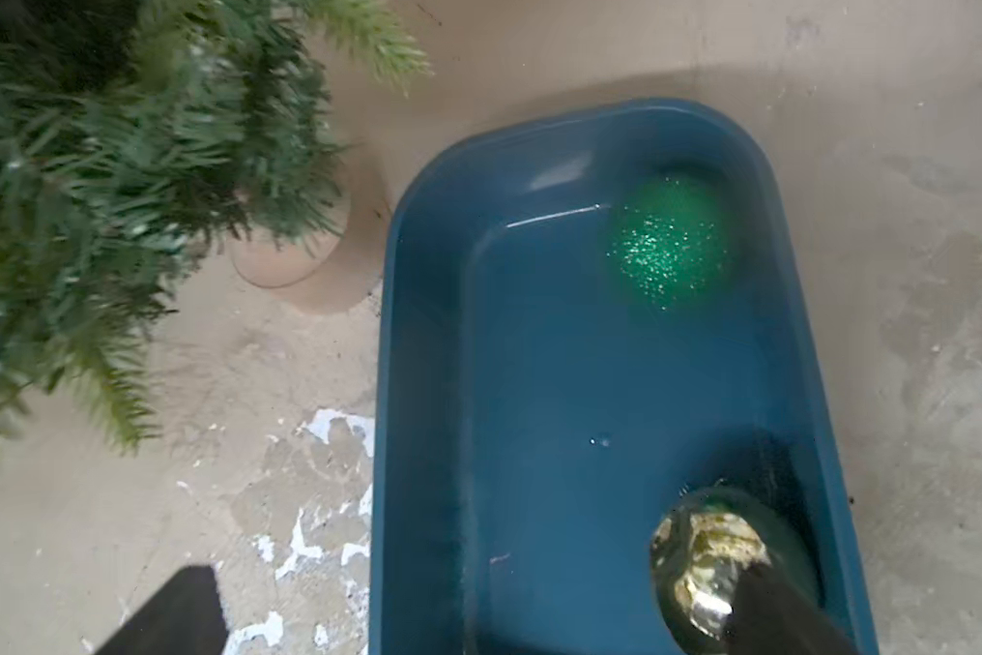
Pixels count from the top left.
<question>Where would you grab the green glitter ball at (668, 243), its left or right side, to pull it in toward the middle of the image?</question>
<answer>left</answer>
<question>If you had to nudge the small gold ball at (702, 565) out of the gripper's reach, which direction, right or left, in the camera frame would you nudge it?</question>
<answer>right</answer>
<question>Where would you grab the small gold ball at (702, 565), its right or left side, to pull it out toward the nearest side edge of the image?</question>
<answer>right</answer>
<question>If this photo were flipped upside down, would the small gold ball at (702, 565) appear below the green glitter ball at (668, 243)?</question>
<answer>no</answer>
